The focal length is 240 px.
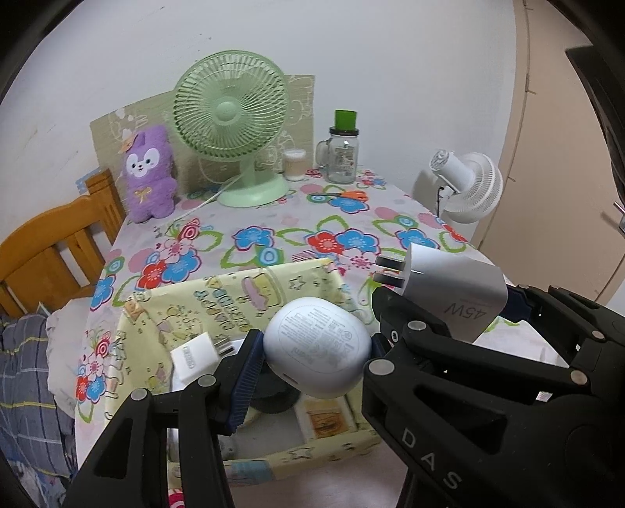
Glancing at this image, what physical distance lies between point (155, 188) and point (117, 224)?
0.601 ft

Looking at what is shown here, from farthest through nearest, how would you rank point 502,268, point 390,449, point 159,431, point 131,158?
1. point 502,268
2. point 131,158
3. point 390,449
4. point 159,431

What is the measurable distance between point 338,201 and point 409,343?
46.1 centimetres

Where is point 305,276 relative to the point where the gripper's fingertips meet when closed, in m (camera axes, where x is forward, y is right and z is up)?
(0.081, -0.008, 0.032)

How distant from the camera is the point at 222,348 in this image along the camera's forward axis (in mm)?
219

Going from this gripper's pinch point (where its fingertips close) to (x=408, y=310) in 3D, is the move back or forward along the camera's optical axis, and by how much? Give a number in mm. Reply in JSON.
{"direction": "back", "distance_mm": 33}

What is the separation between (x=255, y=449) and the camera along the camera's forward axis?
0.539ft

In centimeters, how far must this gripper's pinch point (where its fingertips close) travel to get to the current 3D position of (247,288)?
9.4

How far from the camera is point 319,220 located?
0.44 meters

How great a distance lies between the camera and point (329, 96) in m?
0.53

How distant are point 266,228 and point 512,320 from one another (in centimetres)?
39.4

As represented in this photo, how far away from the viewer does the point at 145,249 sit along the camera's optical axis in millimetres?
377

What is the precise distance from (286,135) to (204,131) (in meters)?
0.30

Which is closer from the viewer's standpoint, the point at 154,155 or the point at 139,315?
the point at 139,315

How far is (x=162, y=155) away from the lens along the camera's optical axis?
407 millimetres

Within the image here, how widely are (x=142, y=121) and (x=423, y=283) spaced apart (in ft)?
2.14

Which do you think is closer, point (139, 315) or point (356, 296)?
point (139, 315)

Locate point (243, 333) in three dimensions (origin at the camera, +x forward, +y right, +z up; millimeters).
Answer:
(232, -72, -61)

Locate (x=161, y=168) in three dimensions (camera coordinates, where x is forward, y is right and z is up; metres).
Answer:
(0.415, -0.338, 0.231)

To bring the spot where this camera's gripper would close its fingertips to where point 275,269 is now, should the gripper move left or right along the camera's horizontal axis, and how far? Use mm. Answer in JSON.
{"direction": "left", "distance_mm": 32}

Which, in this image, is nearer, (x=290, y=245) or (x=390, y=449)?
(x=390, y=449)

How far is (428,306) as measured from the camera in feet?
0.35

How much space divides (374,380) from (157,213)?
0.56m

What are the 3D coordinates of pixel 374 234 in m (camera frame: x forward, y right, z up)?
(0.412, 0.106, 0.069)

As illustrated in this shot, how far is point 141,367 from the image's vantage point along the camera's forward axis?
0.15m

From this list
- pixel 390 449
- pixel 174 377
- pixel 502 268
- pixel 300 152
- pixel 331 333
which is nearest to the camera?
pixel 331 333

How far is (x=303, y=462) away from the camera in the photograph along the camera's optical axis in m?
0.10
